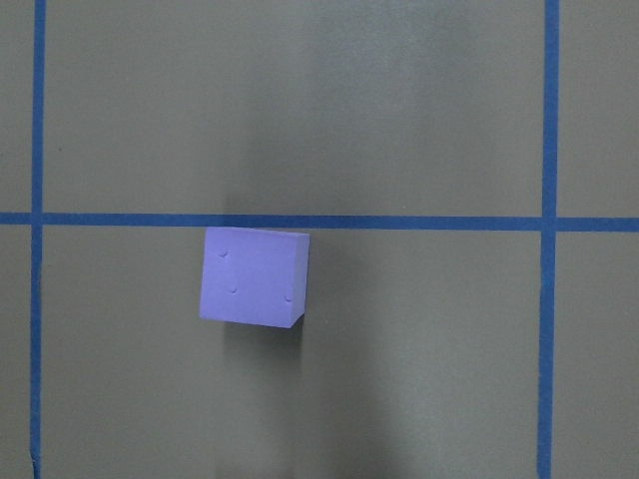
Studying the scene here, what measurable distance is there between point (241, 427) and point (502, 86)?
0.327 meters

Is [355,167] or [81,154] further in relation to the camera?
[81,154]

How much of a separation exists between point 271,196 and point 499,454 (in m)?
0.258

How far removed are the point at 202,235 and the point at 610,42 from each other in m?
0.334

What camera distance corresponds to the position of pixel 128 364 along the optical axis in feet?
1.224

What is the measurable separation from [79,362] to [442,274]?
0.301m

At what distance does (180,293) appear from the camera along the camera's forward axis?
0.368 metres

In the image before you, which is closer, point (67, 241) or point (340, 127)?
point (340, 127)

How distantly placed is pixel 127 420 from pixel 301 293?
0.184 m

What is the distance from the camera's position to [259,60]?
1.177ft

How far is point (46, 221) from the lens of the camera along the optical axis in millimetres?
381

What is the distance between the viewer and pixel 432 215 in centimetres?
34.4

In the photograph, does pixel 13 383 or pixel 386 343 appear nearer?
pixel 386 343

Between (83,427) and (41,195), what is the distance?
7.69 inches

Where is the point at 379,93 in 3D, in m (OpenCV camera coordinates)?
(0.046, -0.109, 0.348)

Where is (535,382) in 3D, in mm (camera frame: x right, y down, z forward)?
(158, 106, 336)

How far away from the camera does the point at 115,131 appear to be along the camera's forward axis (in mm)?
373

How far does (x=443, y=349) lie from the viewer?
344 millimetres

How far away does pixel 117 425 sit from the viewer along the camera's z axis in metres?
0.374

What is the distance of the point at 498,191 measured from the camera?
1.110ft

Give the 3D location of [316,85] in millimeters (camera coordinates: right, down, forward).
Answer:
(-3, -117, 354)
